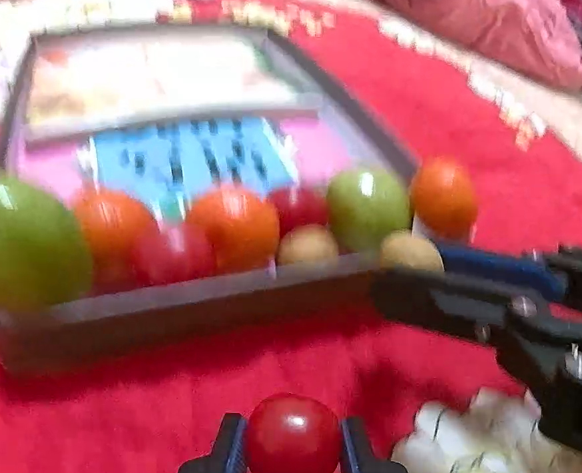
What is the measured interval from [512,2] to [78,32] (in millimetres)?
690

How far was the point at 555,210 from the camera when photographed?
31.5cm

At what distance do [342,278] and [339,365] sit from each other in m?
0.038

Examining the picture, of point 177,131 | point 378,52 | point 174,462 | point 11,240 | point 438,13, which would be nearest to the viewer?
point 11,240

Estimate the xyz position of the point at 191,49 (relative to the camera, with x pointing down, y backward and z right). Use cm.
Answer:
(-16.7, -32.7, -8.5)

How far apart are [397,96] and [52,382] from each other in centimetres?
35.0

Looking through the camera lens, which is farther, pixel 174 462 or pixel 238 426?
pixel 174 462

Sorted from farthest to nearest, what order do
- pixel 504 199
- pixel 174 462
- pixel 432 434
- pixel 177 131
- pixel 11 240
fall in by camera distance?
pixel 504 199, pixel 177 131, pixel 432 434, pixel 174 462, pixel 11 240

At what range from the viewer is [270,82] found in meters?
0.305

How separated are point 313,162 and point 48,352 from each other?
18.8cm

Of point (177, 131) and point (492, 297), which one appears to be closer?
point (492, 297)

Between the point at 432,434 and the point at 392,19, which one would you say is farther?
the point at 392,19

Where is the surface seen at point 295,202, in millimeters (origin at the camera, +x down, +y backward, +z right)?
(-16, -185, 2)

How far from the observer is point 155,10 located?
0.392 meters

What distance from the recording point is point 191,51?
1.063 feet

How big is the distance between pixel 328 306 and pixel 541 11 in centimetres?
107.2

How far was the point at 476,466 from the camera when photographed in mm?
146

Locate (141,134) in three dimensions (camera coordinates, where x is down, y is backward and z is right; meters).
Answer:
(-0.066, -0.237, -0.090)

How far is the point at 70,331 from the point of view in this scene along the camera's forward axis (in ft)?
0.396

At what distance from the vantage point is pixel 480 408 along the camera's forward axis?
167 millimetres

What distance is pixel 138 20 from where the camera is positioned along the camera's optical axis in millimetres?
319

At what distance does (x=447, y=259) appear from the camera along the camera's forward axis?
142 mm

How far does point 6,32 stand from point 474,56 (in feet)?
2.304
